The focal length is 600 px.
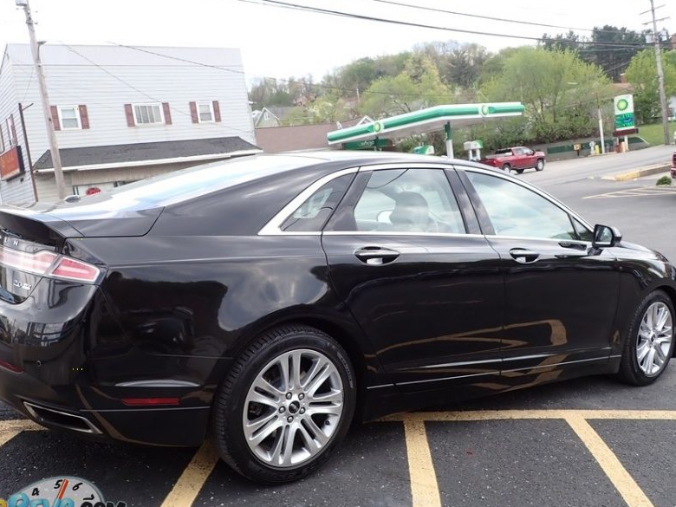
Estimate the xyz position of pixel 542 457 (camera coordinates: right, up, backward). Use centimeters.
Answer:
(109, -108, -324)

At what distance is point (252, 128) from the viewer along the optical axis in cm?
3333

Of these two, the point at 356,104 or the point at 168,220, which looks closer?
the point at 168,220

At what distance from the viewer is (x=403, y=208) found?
3412 millimetres

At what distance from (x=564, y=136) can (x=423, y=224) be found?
2417 inches

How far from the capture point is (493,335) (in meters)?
3.50

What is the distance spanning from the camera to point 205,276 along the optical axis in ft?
8.58

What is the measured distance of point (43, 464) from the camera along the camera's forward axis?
296cm

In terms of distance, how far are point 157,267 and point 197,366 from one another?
18.1 inches

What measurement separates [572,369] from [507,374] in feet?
2.05

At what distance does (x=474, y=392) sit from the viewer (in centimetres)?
353

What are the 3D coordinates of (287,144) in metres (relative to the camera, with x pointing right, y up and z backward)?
(-3.60, 7.74, -42.16)

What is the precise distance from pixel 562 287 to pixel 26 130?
2808 cm

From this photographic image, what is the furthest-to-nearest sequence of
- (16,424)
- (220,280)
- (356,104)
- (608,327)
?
(356,104) → (608,327) → (16,424) → (220,280)

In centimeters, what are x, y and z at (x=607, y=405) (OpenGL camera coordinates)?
(175, -99, -398)

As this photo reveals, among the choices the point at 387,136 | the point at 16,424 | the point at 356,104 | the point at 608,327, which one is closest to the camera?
the point at 16,424

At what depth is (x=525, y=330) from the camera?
11.9 feet

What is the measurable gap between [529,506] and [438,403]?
2.51 feet

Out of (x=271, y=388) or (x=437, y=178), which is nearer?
(x=271, y=388)

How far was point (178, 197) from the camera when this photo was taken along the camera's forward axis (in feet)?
9.65

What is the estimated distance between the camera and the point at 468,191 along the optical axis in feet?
12.0

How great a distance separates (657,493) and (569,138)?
62.0m
